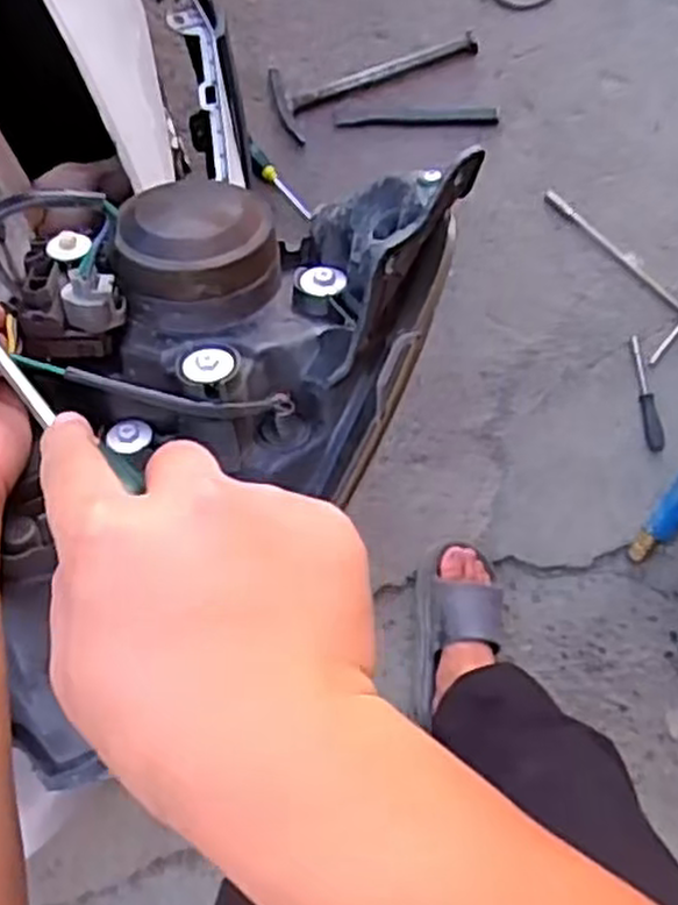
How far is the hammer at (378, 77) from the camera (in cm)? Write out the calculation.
Edge pixels: (269, 92), (477, 52)
True size across the line of sight ≈ 32.2 cm
Size in the image = √((477 - 269)² + (92 - 52)²) = 212 px
Focal length ≈ 860 px
Depth = focal length × true size / size in the image = 860 × 32.2 / 212 = 130.6 cm
